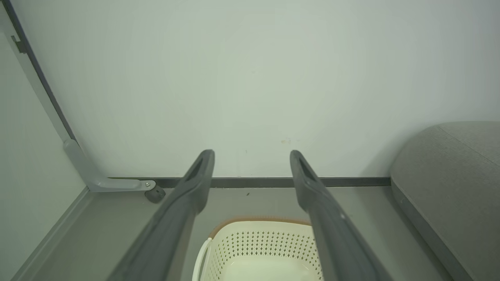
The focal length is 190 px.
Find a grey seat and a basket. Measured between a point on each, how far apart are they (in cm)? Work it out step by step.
Grey seat: at (445, 170), depth ≈ 47.5 cm
Basket: at (261, 249), depth ≈ 51.3 cm
Gap in the image plane ≈ 52.6 cm
Depth gap = 51.3 − 47.5 = 3.8 cm
Distance = √(gap in the image plane² + depth gap²) = √(52.6² + 3.8²) = 52.7 cm
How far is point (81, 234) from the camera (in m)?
0.571
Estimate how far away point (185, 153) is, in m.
0.652
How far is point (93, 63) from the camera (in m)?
0.475
